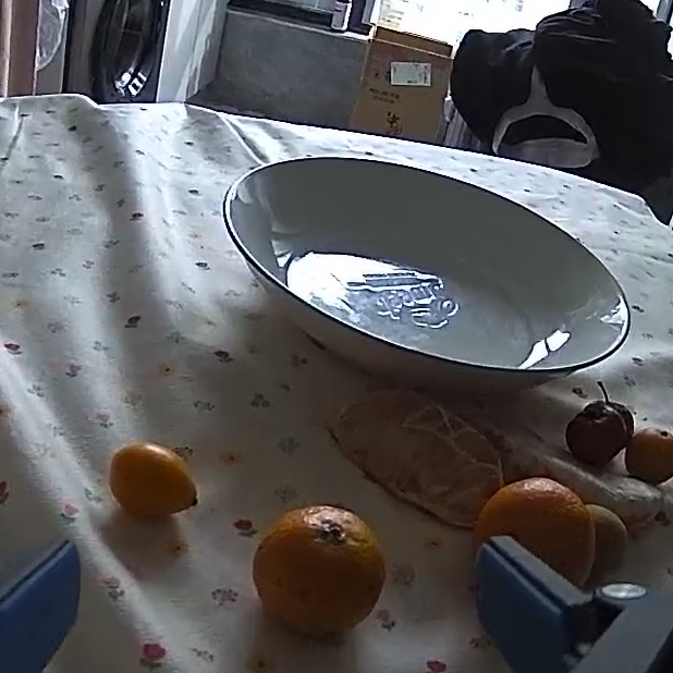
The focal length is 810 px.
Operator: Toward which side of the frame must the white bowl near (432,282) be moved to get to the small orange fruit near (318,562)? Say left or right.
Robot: Left.
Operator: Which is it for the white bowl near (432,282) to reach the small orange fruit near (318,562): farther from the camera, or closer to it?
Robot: Closer.
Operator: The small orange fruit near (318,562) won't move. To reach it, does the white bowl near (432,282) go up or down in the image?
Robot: Down.
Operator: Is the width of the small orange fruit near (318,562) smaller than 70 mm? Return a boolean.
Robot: True
